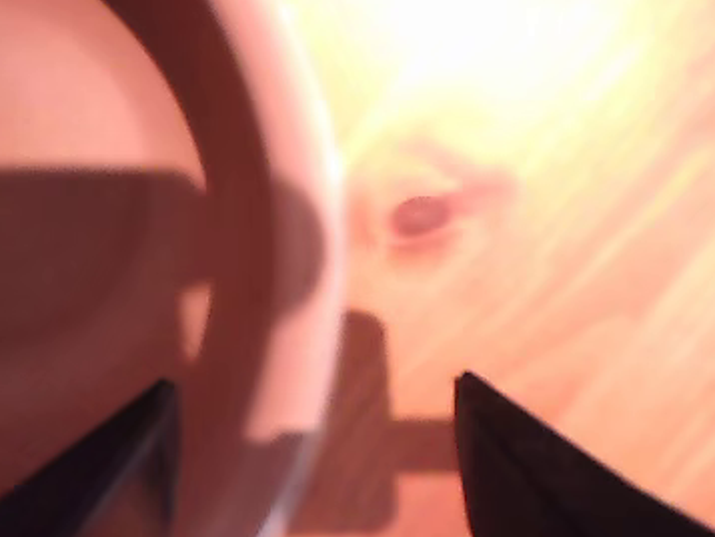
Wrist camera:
> Quick one: pixel <471, 187> or pixel <559, 529>, which is farther out from the camera?
Probably pixel <471, 187>.
> Quick one: pixel <463, 107> or pixel <99, 511>, which is farther out from the camera?
Probably pixel <463, 107>.
> Quick one: pixel <519, 495> or pixel <499, 139>, which is farther out from the camera?
Probably pixel <499, 139>.
> From pixel <671, 303>, how far is pixel <99, 511>? No need to be exact.
~20 centimetres
> How far would I have to move to get from pixel <471, 187> to pixel <559, 529> in a straight line? No need to be exact.
My estimate is 16 centimetres.
> Say whether pixel <671, 303> is located less than 59 centimetres from the camera that shot this. (Y/N)
Y
